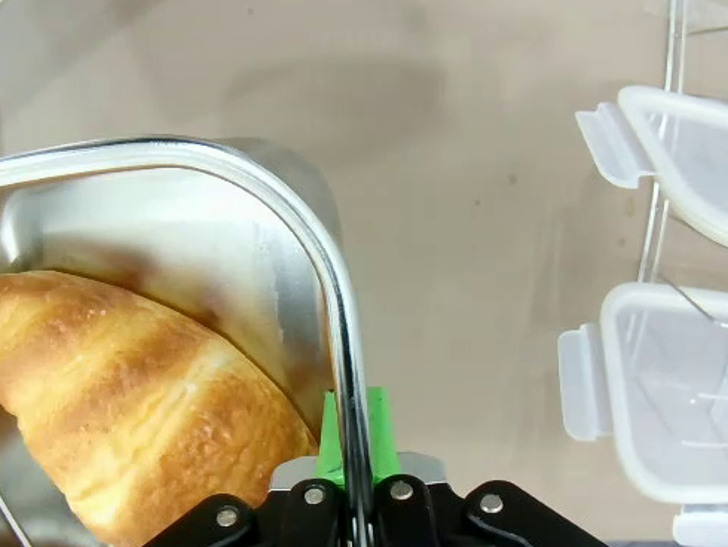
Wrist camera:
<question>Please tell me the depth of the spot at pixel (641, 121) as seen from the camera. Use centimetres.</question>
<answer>22.1</answer>
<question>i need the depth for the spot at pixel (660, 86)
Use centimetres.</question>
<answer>29.0</answer>
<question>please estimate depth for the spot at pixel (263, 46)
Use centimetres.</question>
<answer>31.8</answer>
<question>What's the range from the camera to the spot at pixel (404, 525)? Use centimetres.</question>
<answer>9.3</answer>
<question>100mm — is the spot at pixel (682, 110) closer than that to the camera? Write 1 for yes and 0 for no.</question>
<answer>0</answer>
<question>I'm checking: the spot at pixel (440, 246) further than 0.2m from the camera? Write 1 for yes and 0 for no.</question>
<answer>1</answer>
